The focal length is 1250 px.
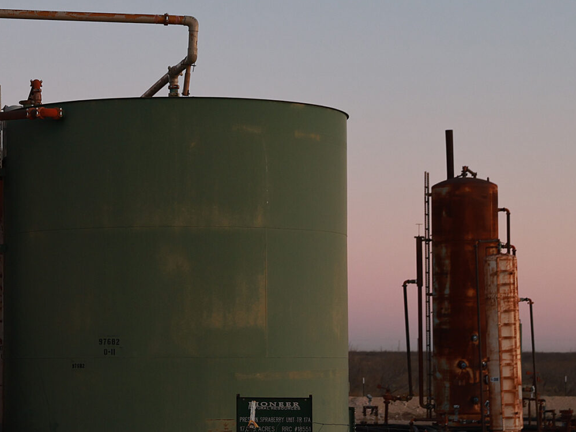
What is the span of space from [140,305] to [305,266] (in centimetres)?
267

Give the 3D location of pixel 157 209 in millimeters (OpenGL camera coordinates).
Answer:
(-1935, 96, -18508)

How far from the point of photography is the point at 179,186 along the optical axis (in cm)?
1860

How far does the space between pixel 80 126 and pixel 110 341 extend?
3297mm

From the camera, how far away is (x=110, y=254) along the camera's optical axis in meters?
18.4

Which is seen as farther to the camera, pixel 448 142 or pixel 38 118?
pixel 448 142

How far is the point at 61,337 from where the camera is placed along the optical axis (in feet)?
60.8

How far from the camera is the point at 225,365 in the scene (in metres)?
18.4

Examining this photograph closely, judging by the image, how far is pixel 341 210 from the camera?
66.5 ft

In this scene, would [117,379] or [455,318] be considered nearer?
[117,379]

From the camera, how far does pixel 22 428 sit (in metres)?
18.9

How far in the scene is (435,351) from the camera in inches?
1232

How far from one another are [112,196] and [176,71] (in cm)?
332

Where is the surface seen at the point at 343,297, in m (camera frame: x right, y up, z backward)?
(0.88, -1.32, -20.29)

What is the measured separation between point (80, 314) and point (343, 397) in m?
4.60

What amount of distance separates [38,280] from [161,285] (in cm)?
198

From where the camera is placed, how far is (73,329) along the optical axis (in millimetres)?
18470

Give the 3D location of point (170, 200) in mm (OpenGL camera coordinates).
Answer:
(-1750, 232, -18547)

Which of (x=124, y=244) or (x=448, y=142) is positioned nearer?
(x=124, y=244)

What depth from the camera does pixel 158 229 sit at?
18467 mm

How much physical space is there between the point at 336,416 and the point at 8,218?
19.9ft
